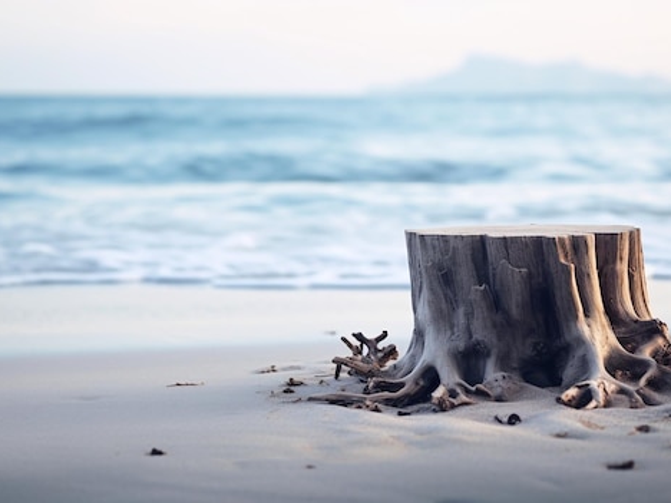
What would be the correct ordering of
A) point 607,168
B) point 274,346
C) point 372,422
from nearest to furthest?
point 372,422 → point 274,346 → point 607,168

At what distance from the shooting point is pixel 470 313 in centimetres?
484

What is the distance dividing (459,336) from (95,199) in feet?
44.8

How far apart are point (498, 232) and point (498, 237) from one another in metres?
0.24

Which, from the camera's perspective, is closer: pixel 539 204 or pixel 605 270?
pixel 605 270

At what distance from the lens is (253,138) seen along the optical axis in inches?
1162

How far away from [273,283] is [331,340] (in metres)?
2.45

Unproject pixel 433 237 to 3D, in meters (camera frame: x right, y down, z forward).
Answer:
(0.43, -0.06, 4.91)

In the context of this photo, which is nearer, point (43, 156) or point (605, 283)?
point (605, 283)

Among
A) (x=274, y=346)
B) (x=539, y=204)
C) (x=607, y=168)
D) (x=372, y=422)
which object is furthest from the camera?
(x=607, y=168)

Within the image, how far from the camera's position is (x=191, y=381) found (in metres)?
5.81

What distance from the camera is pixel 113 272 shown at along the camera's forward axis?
400 inches

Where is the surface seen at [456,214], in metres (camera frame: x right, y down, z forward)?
(1.75, -0.54, 16.26)

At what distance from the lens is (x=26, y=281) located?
9.66 m

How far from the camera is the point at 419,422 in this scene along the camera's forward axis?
14.4 feet

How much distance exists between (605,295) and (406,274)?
487cm

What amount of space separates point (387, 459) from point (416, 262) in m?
1.33

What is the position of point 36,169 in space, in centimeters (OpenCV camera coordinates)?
(-610, -167, 2278)

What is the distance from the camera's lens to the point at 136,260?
1089 centimetres

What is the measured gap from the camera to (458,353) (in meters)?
4.88

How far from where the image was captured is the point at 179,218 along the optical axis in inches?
591

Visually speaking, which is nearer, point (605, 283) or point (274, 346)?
point (605, 283)

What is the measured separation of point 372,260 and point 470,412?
20.5ft
